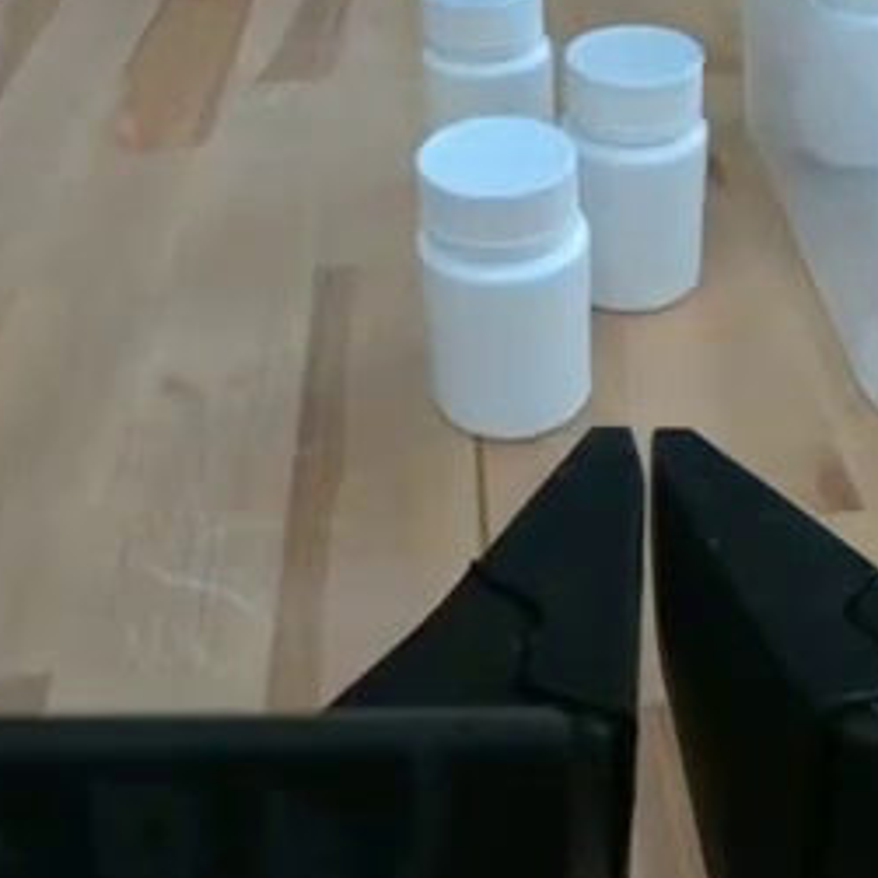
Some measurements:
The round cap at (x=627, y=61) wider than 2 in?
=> no
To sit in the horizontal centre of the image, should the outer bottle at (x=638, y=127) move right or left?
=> left
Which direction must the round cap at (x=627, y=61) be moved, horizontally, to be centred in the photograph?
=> left
